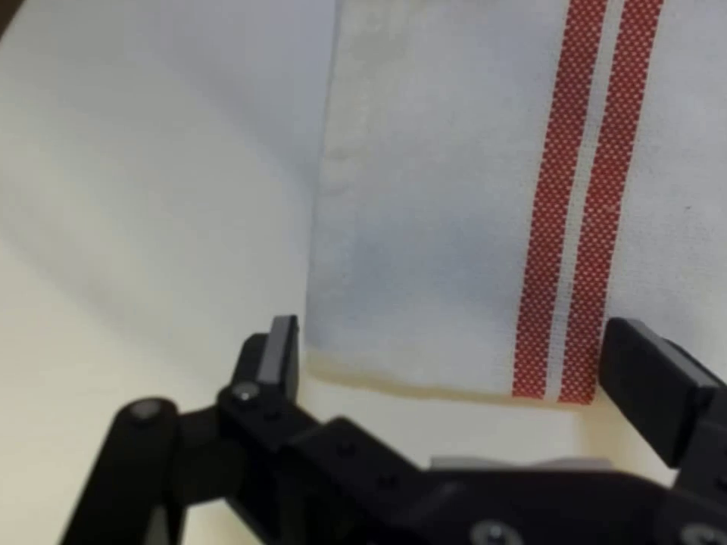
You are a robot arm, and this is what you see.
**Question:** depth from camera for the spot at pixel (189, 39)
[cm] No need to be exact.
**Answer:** 17 centimeters.

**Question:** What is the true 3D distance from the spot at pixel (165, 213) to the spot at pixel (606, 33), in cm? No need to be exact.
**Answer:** 15 centimeters.

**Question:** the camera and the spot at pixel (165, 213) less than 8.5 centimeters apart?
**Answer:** No.

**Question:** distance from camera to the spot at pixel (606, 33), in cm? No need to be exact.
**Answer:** 16 centimeters.

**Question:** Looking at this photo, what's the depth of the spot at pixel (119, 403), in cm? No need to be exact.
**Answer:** 20 centimeters.

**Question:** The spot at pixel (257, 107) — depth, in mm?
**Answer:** 175 millimeters.

